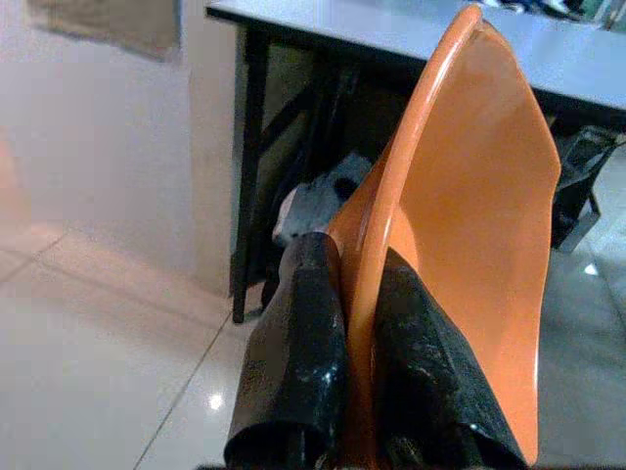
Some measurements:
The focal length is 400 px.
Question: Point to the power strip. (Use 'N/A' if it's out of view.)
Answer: N/A

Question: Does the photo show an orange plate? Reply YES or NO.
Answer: YES.

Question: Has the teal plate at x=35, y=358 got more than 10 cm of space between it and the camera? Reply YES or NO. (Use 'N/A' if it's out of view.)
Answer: N/A

